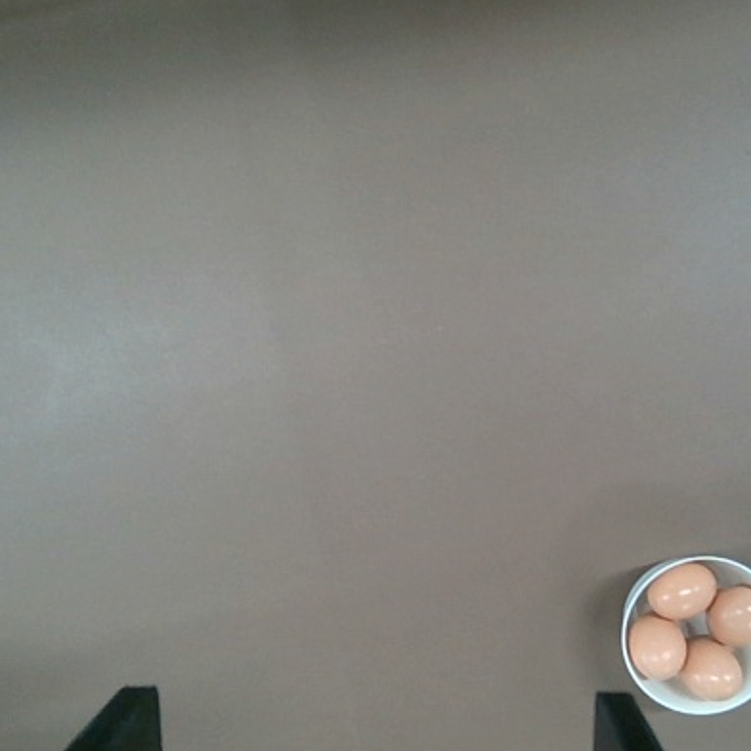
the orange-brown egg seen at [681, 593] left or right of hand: Right.
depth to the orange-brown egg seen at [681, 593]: 53.6 centimetres.
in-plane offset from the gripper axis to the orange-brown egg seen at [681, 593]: Right 19.5 centimetres / down 9.5 centimetres.
